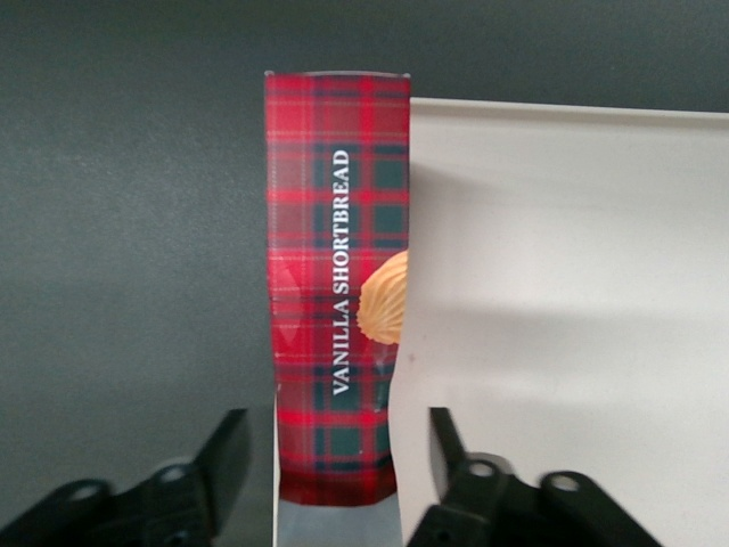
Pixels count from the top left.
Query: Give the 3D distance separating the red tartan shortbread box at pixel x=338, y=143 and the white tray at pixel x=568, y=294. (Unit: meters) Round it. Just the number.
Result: 0.17
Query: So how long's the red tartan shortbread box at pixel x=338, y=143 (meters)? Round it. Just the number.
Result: 0.12
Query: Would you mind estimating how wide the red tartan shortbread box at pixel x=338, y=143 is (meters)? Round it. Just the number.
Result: 0.04
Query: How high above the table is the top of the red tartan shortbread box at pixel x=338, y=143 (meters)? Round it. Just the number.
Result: 0.11
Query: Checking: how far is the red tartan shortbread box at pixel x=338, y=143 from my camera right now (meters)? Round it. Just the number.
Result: 0.12
